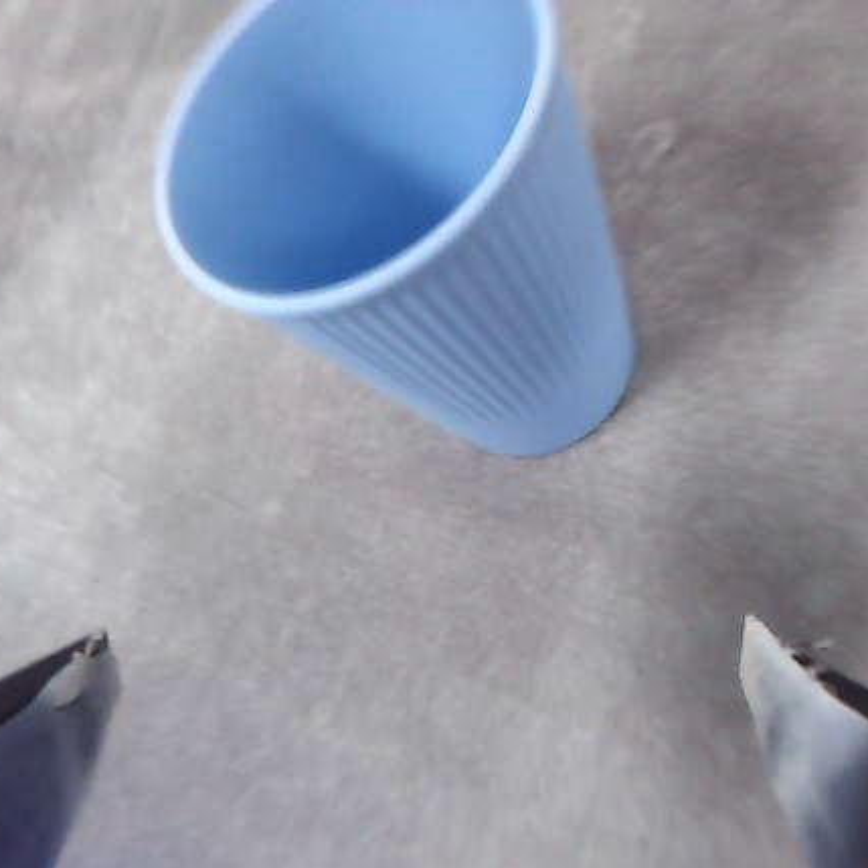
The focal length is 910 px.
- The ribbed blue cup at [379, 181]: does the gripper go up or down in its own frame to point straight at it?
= up
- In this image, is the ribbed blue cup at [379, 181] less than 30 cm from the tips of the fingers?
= yes
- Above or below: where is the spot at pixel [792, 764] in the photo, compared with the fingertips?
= below
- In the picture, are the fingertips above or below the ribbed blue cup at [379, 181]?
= below
